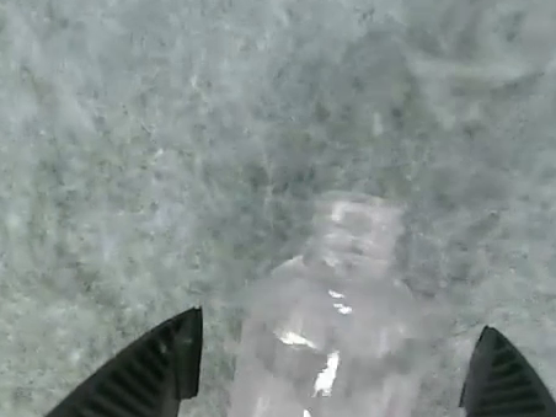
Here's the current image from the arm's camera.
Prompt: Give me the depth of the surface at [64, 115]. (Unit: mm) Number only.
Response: 140

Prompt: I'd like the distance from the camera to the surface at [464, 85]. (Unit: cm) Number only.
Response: 14.9

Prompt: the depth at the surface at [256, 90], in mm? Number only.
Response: 144

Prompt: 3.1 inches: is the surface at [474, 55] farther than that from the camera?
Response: Yes.

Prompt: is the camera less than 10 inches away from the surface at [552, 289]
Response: Yes.

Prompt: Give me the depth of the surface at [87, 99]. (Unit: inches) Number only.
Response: 5.5

